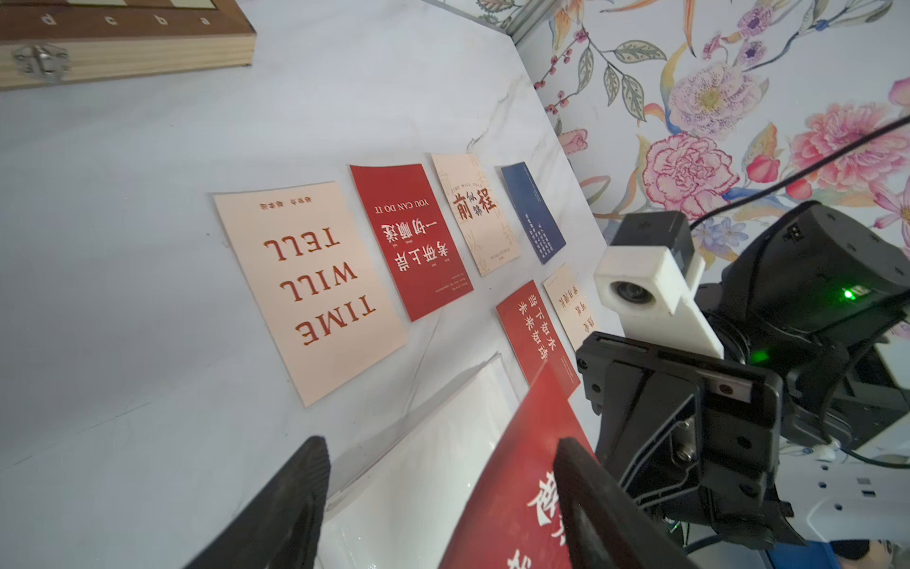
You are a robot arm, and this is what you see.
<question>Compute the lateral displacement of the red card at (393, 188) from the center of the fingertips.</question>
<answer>Roughly 5.7cm to the left.</answer>
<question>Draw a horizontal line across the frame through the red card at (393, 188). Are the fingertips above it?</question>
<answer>No.</answer>
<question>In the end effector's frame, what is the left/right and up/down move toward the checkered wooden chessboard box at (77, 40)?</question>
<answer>It's 19.9cm to the left and 11.7cm up.</answer>
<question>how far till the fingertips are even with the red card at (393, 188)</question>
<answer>25.9cm.</answer>
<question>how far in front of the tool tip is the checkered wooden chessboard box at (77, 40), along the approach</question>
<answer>Approximately 14.2cm.</answer>
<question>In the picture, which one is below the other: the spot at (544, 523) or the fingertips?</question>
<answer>The spot at (544, 523) appears below the fingertips in the picture.</answer>
